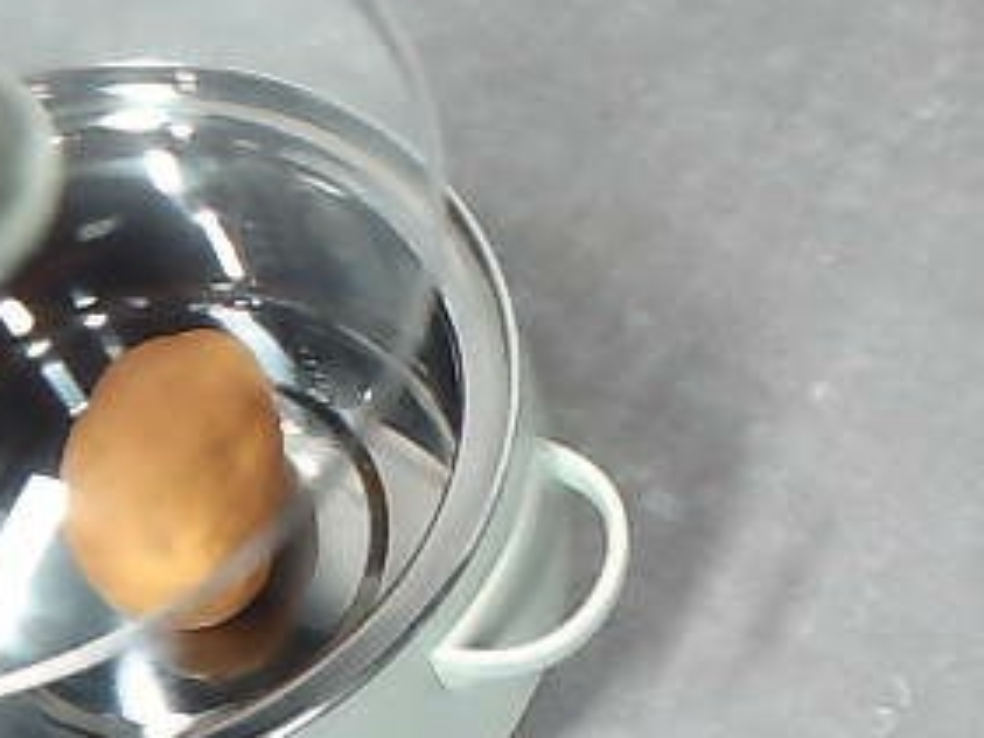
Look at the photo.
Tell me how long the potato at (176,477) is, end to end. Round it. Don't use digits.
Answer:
four inches
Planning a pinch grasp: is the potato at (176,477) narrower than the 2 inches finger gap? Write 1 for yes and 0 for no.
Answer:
0
